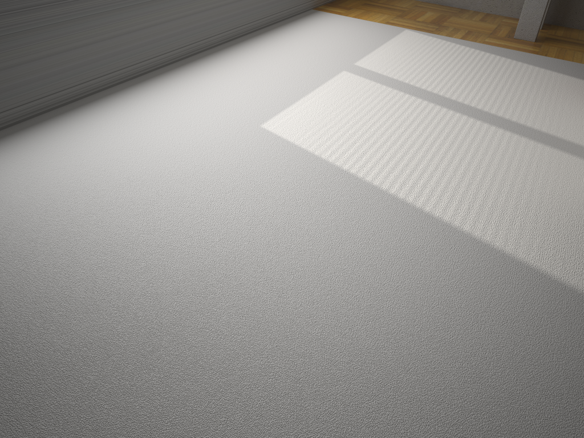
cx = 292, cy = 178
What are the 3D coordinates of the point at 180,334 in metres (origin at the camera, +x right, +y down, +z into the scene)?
(-0.36, 0.50, 1.63)

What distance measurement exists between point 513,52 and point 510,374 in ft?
12.3

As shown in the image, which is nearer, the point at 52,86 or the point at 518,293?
the point at 518,293

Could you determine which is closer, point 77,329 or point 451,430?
point 451,430

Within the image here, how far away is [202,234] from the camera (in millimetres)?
2072

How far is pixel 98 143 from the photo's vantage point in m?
2.66

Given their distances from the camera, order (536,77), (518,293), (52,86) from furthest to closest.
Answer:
1. (536,77)
2. (52,86)
3. (518,293)

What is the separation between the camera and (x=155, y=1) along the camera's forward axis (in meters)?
3.41

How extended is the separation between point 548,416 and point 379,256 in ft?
2.57

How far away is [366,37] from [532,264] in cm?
316

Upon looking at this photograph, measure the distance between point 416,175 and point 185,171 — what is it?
117 centimetres

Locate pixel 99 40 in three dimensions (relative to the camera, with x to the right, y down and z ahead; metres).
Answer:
(-1.18, -0.85, 3.10)

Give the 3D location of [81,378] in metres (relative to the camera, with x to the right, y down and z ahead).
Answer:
(-0.61, 0.58, 1.47)

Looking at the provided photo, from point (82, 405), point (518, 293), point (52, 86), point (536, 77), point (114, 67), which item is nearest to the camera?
point (82, 405)

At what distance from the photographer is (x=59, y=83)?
2940 millimetres

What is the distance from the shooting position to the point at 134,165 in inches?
98.4

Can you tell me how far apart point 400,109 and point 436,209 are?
44.7 inches

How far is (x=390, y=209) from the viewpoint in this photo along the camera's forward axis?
2.32m

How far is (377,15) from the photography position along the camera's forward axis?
5460mm

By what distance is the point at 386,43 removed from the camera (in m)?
4.58

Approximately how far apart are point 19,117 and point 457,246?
2378mm

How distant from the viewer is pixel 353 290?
73.2 inches

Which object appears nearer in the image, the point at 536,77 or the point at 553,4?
the point at 536,77
